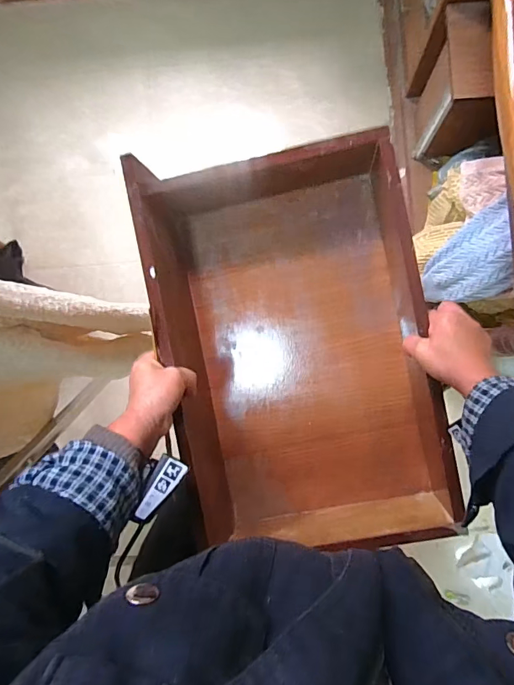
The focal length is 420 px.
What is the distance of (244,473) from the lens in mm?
602

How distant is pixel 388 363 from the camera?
566 mm

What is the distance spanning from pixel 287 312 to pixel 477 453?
30.3cm

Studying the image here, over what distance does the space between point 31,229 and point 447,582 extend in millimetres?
1346

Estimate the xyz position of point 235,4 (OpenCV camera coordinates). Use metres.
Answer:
(-0.055, -0.991, 1.236)

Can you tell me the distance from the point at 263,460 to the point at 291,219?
1.130 ft

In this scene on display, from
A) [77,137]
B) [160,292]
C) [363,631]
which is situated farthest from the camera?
[77,137]

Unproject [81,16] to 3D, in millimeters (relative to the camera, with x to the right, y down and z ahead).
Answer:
(-476, -905, 1214)

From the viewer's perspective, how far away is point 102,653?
170 mm

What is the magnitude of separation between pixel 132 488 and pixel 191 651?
0.783 ft

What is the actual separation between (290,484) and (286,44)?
1.250 m

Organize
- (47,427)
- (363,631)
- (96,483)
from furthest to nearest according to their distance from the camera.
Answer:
(47,427) > (96,483) > (363,631)

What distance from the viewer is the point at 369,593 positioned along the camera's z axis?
9.15 inches

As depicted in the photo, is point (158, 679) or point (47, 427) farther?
point (47, 427)

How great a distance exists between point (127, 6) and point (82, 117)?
33.1 cm

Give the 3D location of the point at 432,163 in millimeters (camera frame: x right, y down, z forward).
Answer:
(475, -481, 1079)

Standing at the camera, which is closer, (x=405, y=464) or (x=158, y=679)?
(x=158, y=679)

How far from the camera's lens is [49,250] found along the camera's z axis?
129.9 cm

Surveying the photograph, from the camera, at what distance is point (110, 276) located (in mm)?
1315

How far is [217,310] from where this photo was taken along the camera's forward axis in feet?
1.977

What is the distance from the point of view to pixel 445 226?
965 millimetres

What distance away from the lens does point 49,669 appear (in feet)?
0.525

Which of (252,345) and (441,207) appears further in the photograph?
(441,207)
